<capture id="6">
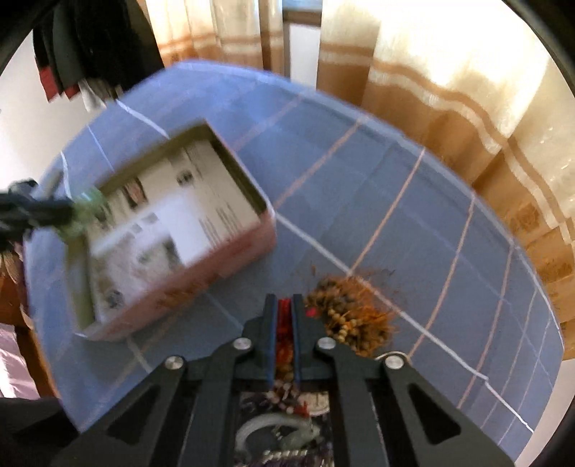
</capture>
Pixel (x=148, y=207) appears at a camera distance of 20.6cm.
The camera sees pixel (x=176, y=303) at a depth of 16.4cm.
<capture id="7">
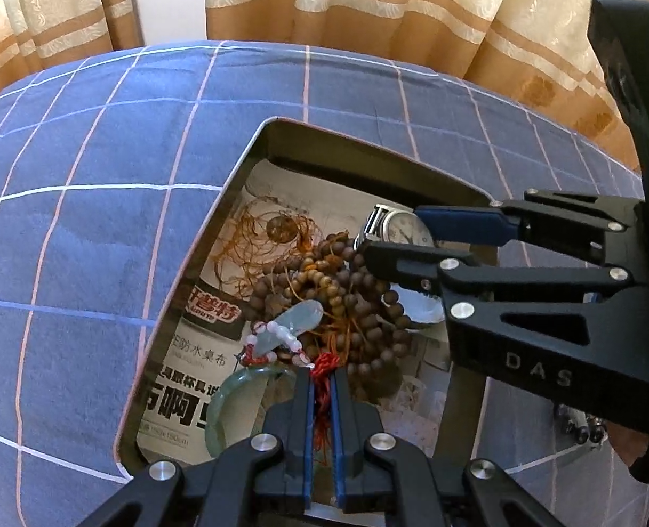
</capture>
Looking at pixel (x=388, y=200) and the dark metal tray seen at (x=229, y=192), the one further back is pixel (x=388, y=200).
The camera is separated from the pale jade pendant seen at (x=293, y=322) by 14.6cm.
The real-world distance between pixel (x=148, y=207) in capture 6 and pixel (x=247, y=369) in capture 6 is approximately 21.0cm.
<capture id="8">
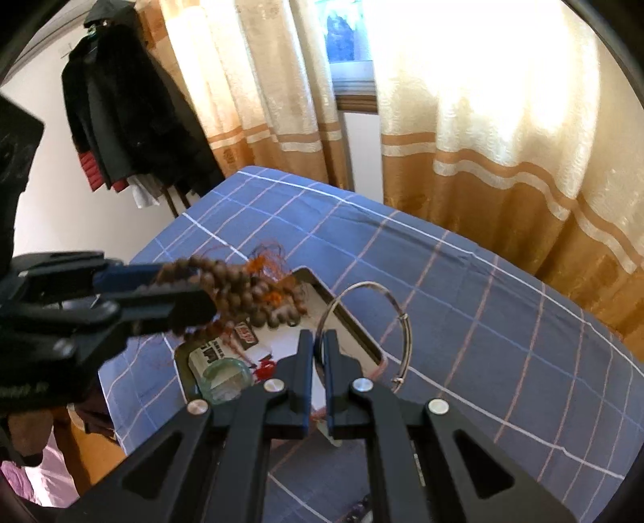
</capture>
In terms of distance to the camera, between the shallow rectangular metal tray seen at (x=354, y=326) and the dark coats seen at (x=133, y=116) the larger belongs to the dark coats.
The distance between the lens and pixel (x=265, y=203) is 46.2cm.
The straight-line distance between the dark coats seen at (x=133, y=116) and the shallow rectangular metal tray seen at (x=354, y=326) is 104.2cm.
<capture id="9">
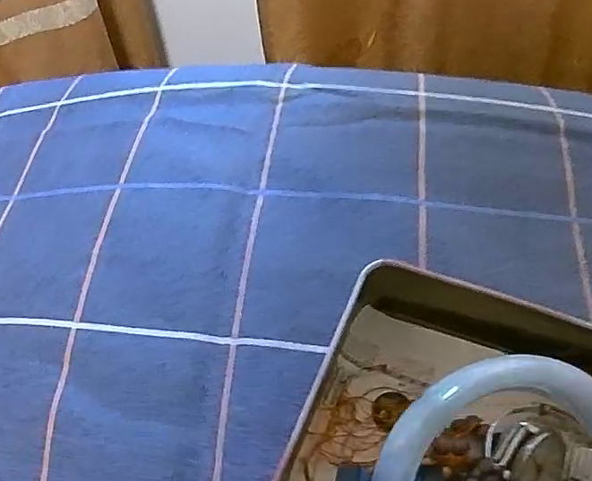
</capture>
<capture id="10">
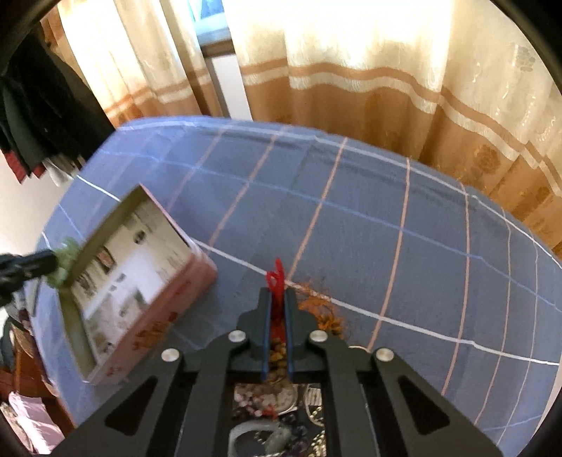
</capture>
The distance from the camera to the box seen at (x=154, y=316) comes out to 15.5cm.
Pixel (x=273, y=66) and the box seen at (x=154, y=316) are 65.7cm apart.
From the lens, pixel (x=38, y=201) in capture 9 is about 33.5cm away.
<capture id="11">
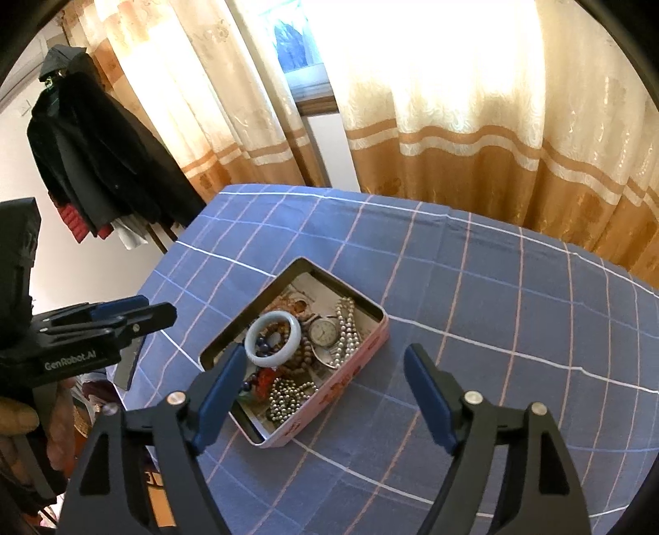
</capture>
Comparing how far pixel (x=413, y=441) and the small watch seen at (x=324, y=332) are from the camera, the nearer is pixel (x=413, y=441).
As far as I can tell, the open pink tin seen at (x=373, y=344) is 25.6cm from the camera.
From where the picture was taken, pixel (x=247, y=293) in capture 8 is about 12.0cm away.
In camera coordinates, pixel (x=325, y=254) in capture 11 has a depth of 38.2cm.
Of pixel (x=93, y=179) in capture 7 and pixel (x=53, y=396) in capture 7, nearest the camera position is pixel (x=53, y=396) in capture 7.
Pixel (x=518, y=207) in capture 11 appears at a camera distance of 53.2cm.
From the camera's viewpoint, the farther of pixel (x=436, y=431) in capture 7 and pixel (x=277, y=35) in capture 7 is pixel (x=277, y=35) in capture 7.
